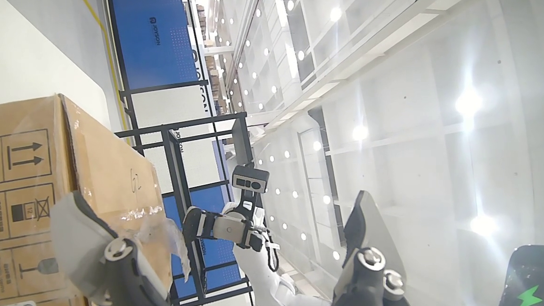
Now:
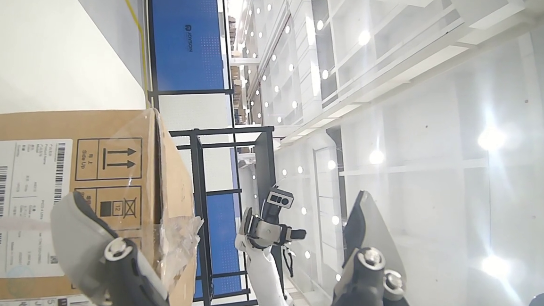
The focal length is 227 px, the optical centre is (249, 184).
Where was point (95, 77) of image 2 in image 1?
[37, 78]
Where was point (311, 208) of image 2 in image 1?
[302, 190]
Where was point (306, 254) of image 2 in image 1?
[302, 236]
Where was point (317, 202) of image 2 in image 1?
[307, 184]
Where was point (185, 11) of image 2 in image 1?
[148, 3]
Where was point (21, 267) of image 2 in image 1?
out of view
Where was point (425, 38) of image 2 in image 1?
[396, 8]
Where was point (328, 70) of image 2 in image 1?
[303, 51]
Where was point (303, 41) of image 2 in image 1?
[276, 23]
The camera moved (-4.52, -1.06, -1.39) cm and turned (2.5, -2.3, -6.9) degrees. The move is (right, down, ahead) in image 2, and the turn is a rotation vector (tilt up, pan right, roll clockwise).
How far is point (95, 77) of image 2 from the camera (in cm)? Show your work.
Same point in image 1: (37, 78)
Lens distortion: too large to triangulate
Depth ≈ 40.0 cm
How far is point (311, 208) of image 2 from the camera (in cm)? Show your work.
Same point in image 1: (302, 190)
Lens distortion: small
Corrected for the turn = (302, 190) rotated by (-2.5, 2.3, 6.9) degrees = (310, 207)
Disparity in x = 310 − 311 = -1 px, too small to triangulate
Depth ≈ 585.0 cm
